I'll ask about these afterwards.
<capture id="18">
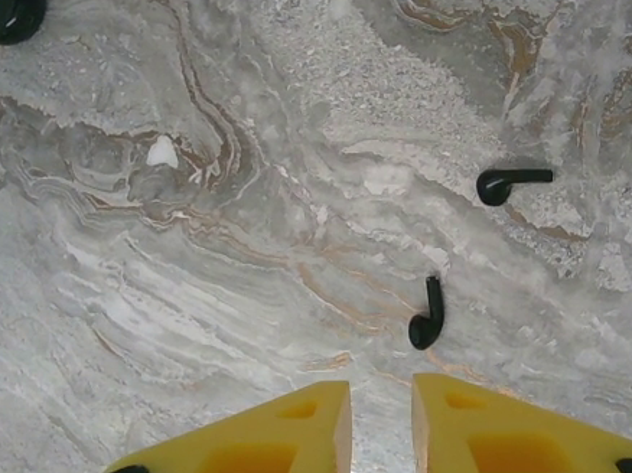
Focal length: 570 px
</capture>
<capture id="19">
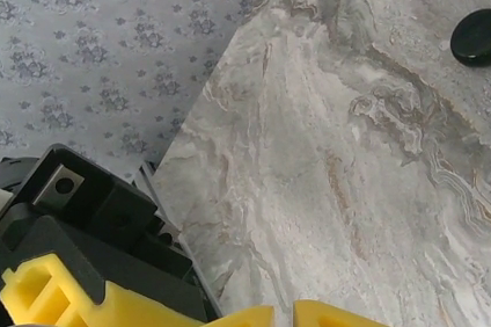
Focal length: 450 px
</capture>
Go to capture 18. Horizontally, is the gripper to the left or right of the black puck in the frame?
right

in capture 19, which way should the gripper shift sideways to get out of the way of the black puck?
left

